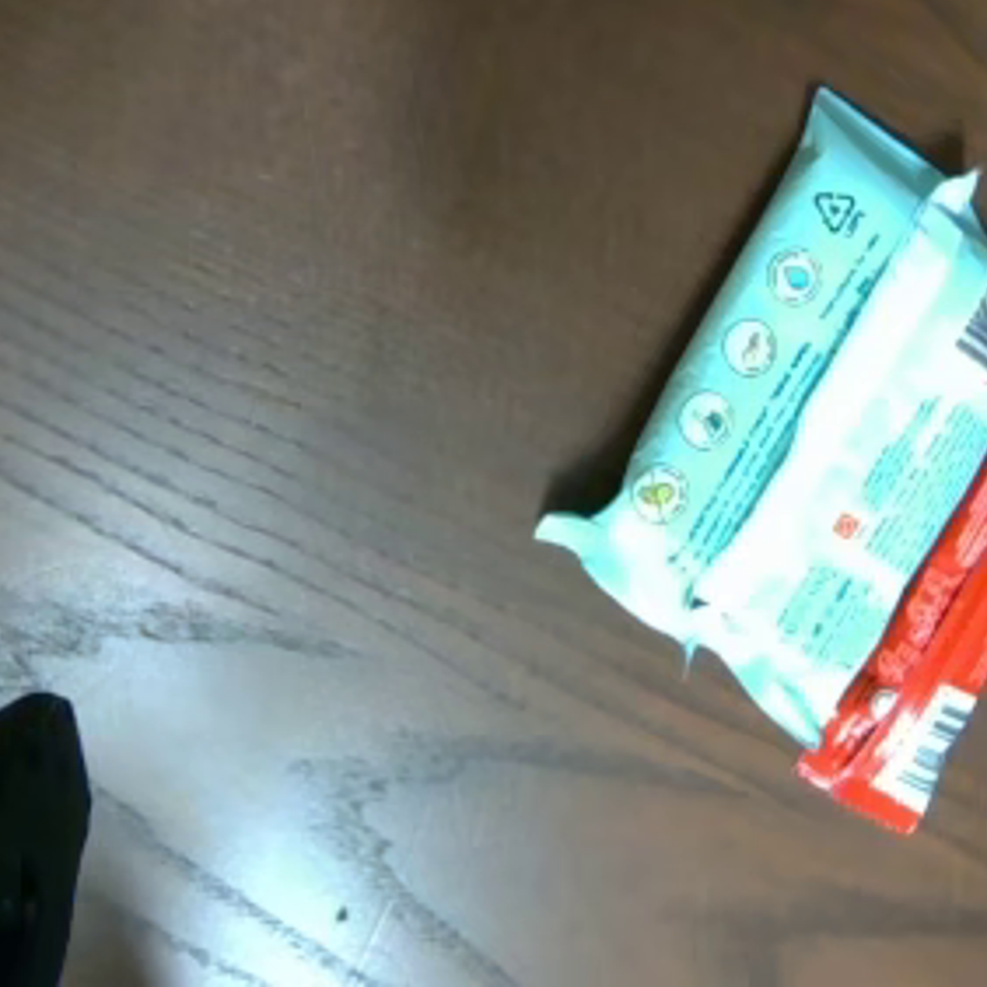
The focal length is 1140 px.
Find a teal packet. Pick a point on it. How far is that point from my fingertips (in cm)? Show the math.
Where the fingertips would meet: at (520, 761), depth ≈ 9.5 cm
Teal packet: at (841, 390), depth ≈ 25.3 cm
Ahead = object depth - fingertip depth = 25.3 - 9.5 = 15.8 cm
Right of the fingertips ≈ 7.0 cm
Down from the fingertips ≈ -2.7 cm
Distance = √(ahead² + right² + down²) = √(15.8² + 7.0² + (-2.7)²) = 17.5 cm
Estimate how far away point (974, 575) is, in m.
0.270
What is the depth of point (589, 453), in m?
0.273
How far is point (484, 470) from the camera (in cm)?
27.0
